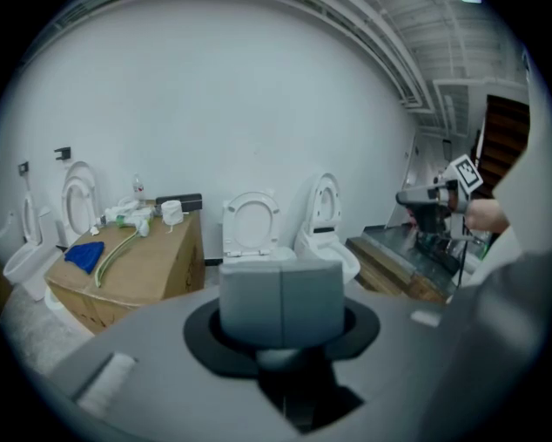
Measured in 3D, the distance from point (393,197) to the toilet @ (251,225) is 2672mm.
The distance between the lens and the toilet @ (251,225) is 796mm.
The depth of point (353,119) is 1011mm.
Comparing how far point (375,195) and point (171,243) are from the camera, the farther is point (375,195).
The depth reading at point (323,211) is 1218mm.
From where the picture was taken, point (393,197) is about 1944mm away.
